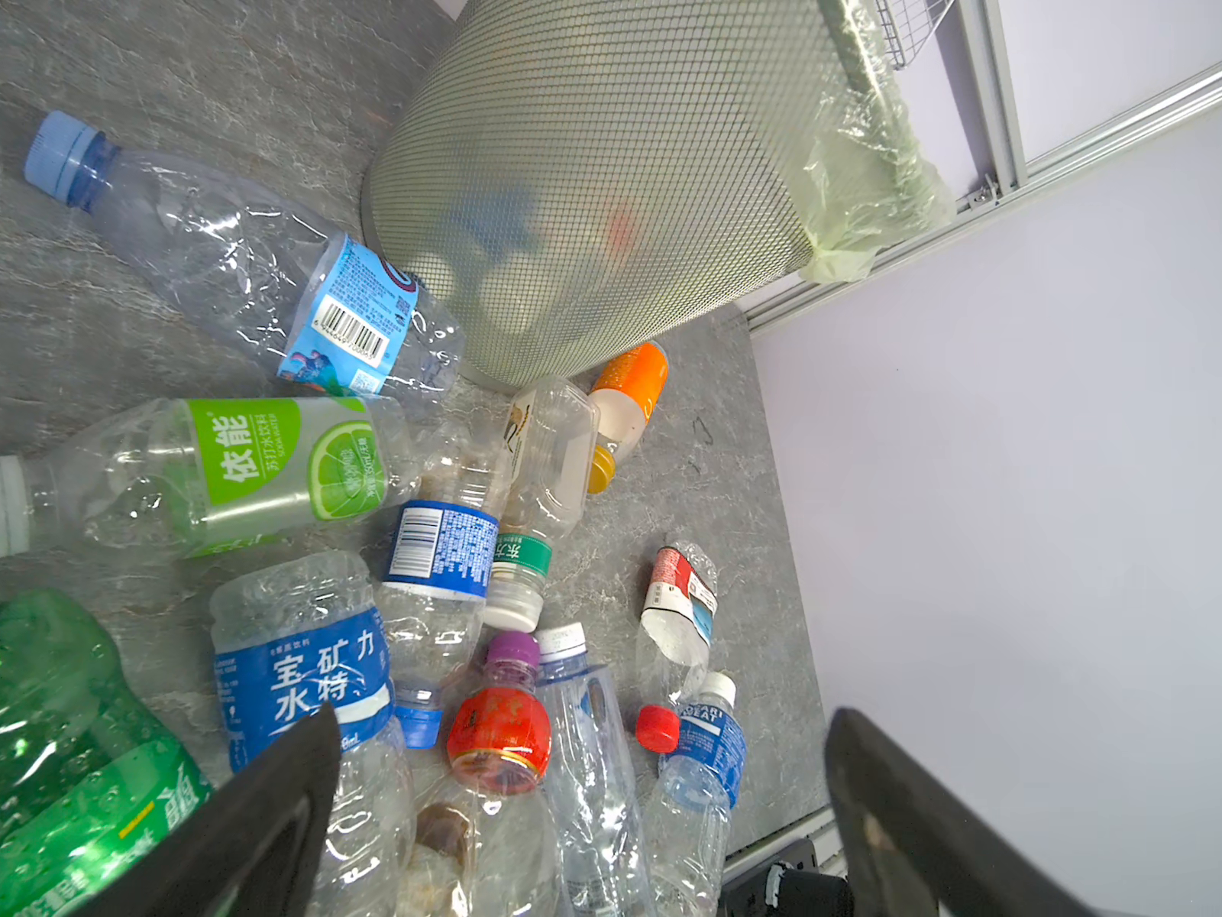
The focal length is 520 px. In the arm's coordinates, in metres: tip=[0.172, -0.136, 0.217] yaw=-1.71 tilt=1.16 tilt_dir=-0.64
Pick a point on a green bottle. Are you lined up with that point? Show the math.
Green bottle: pixel (7, 775)
Spot straight below the gripper: (202, 741)
Offset right in the image ≈ -0.060 m
Offset up in the image ≈ -0.006 m
Image right, in the arm's axes = (cos(yaw), sin(yaw)) = (cos(-1.71), sin(-1.71)) = (-0.139, -0.990)
Image up, in the arm's axes = (-sin(yaw), cos(yaw)) = (0.990, -0.139)
Move = offset right * image right + offset up * image up = -0.060 * (-0.139, -0.990) + (-0.006) * (0.990, -0.139) = (0.002, 0.060) m
Target = tip + move = (0.172, -0.136) + (0.002, 0.060) = (0.174, -0.076) m
Length of the move = sqrt(0.002^2 + 0.060^2) = 0.060 m
Lined up (within 0.02 m)? 0.060 >= 0.02, so no
